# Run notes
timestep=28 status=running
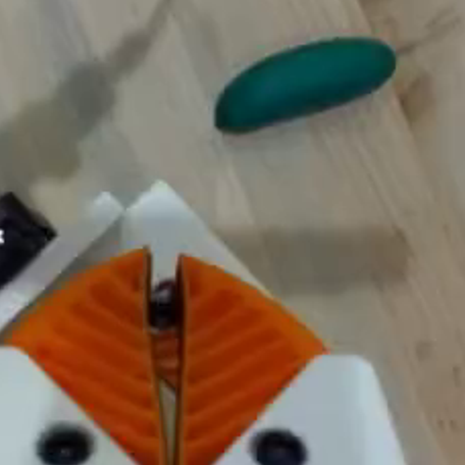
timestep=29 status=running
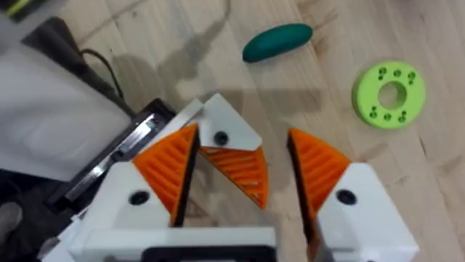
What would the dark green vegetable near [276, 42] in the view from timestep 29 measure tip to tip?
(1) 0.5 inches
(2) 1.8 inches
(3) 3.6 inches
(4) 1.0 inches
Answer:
(3) 3.6 inches
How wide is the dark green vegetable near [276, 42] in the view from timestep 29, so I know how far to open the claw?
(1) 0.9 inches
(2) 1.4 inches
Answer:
(2) 1.4 inches
